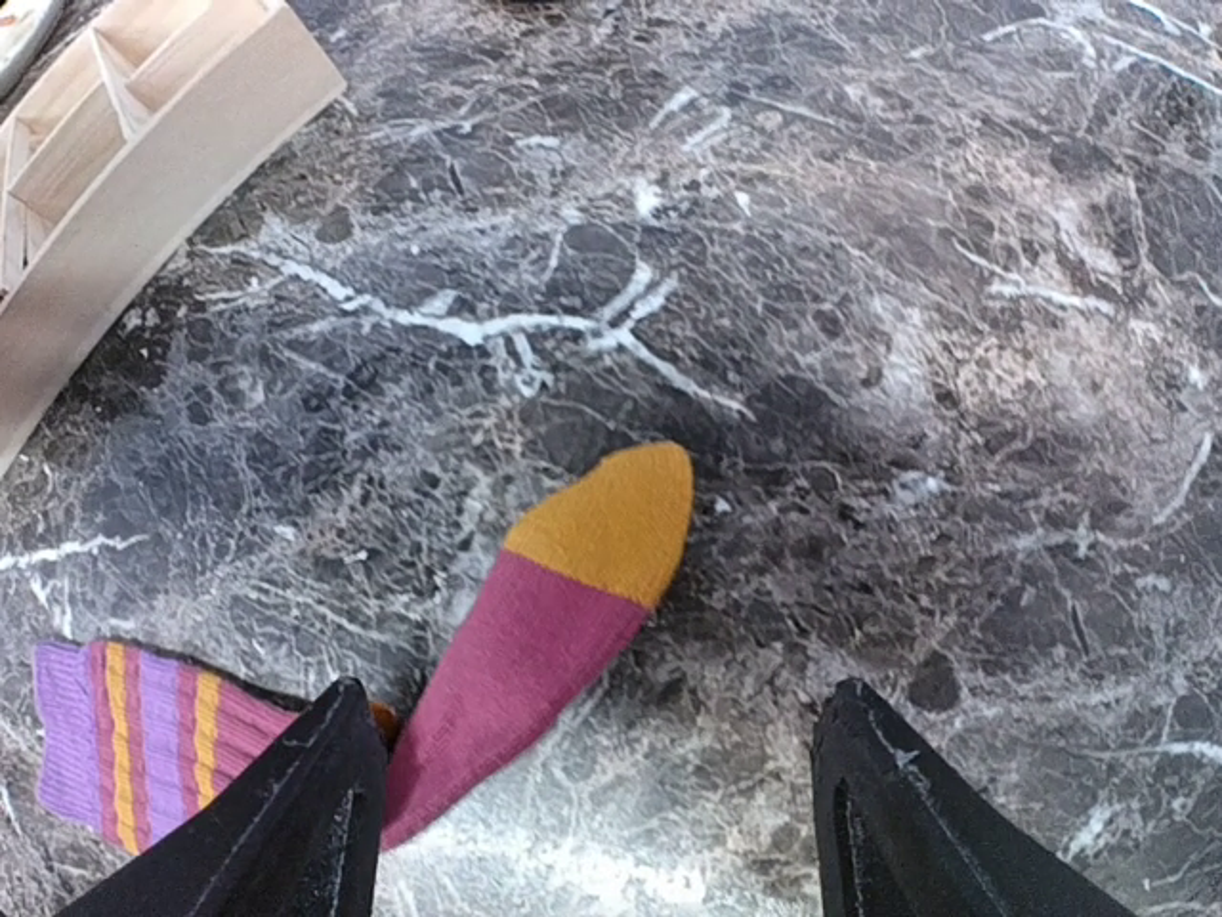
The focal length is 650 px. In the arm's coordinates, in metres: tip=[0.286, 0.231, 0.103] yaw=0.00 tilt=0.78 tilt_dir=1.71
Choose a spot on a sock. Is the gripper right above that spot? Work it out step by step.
Sock: pixel (587, 564)
Going straight down, the gripper lands at: (642, 642)
Offset right in the image ≈ -0.012 m
Offset up in the image ≈ 0.017 m
Image right, in the arm's axes = (cos(yaw), sin(yaw)) = (cos(0.00), sin(0.00)) = (1.000, 0.000)
Image up, in the arm's axes = (-sin(yaw), cos(yaw)) = (0.000, 1.000)
Move = offset right * image right + offset up * image up = -0.012 * (1.000, 0.000) + 0.017 * (0.000, 1.000) = (-0.012, 0.017) m
New position = tip + move = (0.286, 0.231) + (-0.012, 0.017) = (0.274, 0.248) m
Distance to move = sqrt((-0.012)^2 + 0.017^2) = 0.021 m
Lined up (within 0.02 m)? 0.021 >= 0.02, so no
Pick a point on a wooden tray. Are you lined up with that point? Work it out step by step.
Wooden tray: pixel (210, 106)
Going straight down, the gripper lands at: (642, 642)
Offset right in the image ≈ -0.159 m
Offset up in the image ≈ 0.183 m
Image right, in the arm's axes = (cos(yaw), sin(yaw)) = (cos(0.00), sin(0.00)) = (1.000, 0.000)
Image up, in the arm's axes = (-sin(yaw), cos(yaw)) = (0.000, 1.000)
Move = offset right * image right + offset up * image up = -0.159 * (1.000, 0.000) + 0.183 * (0.000, 1.000) = (-0.159, 0.183) m
New position = tip + move = (0.286, 0.231) + (-0.159, 0.183) = (0.127, 0.414) m
Distance to move = sqrt((-0.159)^2 + 0.183^2) = 0.242 m
Lined up (within 0.02 m)? 0.242 >= 0.02, so no
